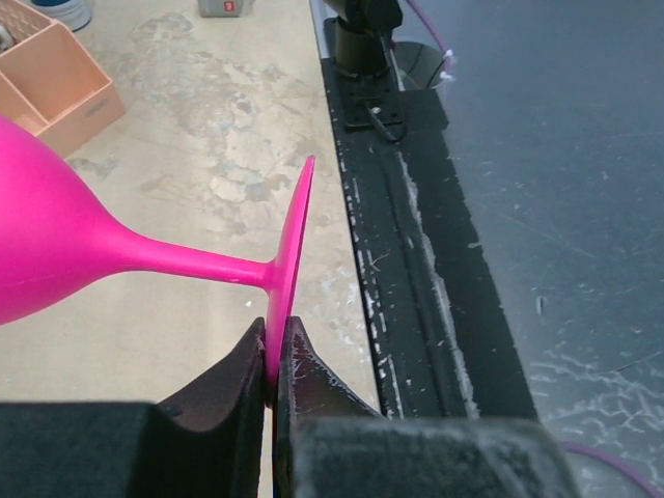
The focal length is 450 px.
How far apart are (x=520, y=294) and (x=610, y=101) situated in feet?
0.923

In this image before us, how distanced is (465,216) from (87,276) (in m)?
0.361

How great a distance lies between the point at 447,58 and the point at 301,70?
0.177 meters

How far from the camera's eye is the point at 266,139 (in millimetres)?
485

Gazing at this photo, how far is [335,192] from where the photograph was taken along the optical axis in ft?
1.472

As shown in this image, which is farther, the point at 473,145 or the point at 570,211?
the point at 473,145

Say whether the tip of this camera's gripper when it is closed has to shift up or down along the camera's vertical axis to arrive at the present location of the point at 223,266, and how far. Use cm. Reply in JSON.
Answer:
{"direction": "up", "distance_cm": 2.1}

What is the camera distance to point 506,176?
1.484 ft

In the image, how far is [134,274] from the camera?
39.4cm

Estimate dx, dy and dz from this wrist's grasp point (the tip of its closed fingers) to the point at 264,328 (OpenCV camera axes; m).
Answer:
(-0.004, -0.002, -0.013)

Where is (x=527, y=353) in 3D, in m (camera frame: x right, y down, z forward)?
(0.153, 0.082, 0.359)

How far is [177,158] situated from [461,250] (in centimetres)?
30.4

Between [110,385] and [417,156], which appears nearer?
[110,385]

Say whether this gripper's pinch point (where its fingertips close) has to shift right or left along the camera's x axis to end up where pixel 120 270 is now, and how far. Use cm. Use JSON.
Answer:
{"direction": "left", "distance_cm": 4.6}

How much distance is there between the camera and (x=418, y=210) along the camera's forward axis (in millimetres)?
430

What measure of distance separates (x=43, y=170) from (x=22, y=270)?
0.028 metres

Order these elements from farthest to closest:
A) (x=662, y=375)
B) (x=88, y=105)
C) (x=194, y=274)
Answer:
1. (x=88, y=105)
2. (x=662, y=375)
3. (x=194, y=274)

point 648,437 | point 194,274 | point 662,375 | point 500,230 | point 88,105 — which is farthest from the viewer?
point 88,105

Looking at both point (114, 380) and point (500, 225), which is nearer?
point (114, 380)

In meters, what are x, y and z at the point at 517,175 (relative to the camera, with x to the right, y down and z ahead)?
(0.183, -0.073, 0.454)

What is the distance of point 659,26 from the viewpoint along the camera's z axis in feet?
1.918

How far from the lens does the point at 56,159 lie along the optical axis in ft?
0.412

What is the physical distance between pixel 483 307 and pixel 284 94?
32.7 cm

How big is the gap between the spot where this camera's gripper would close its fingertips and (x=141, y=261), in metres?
0.049

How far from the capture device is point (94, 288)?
385mm

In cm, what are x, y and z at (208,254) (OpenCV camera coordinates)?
(-3.8, 0.2, 13.3)

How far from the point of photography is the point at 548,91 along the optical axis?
1.702ft
